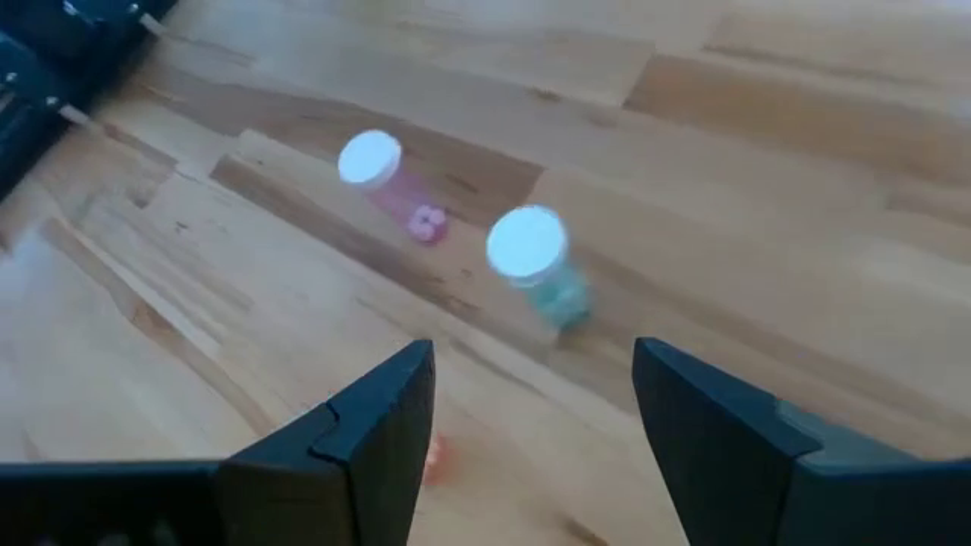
Put a dot at the midpoint of the green bottle at <534, 263> and the pink bottle at <387, 175>: is the pink bottle at <387, 175> to the dot's left or right? left
If the green bottle at <534, 263> had been mistakenly moved to exactly where the pink bottle at <387, 175> is, which way would it need to go back in the image, right or left? right
